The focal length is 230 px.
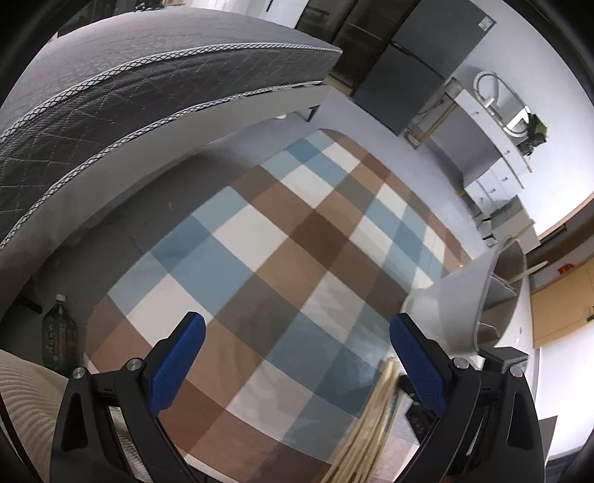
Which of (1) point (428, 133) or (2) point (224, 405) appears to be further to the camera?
(1) point (428, 133)

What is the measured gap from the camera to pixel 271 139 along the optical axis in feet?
2.88

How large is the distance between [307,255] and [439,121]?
196.9 cm

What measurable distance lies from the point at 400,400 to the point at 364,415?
61 millimetres

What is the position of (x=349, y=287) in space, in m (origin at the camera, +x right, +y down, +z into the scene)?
(0.064, 0.041, 0.269)

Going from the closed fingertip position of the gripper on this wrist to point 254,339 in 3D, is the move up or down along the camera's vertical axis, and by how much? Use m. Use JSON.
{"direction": "down", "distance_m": 0.046}

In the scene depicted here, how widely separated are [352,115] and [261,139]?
86.3cm

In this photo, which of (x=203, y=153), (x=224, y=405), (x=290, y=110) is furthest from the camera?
(x=290, y=110)

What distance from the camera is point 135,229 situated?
1.673 ft

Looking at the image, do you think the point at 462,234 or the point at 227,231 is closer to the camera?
the point at 227,231

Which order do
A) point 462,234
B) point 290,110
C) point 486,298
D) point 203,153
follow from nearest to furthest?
point 486,298
point 203,153
point 290,110
point 462,234

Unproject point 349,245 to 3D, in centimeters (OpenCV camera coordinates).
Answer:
(7.1, -1.2, 30.0)

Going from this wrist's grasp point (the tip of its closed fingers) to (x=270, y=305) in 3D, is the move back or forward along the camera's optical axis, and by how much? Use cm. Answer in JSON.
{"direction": "forward", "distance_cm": 9.3}

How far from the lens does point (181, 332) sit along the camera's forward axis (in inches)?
3.40

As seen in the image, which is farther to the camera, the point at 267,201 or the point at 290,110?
the point at 290,110

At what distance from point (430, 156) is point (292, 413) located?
83.13 inches

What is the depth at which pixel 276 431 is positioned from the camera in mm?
168

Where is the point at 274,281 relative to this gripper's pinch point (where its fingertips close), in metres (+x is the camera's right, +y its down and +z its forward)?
(-0.023, -0.006, 0.106)

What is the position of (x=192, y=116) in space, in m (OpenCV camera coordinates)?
(-0.253, -0.334, 0.444)

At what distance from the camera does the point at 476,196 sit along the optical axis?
1.40 m

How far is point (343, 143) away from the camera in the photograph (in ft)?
1.36

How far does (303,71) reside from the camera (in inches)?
25.83

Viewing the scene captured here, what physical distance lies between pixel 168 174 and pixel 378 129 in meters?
1.42

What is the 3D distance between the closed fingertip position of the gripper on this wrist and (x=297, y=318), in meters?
0.10

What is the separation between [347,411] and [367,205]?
0.30 meters

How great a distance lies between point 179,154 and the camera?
1.673 ft

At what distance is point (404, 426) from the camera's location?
209mm
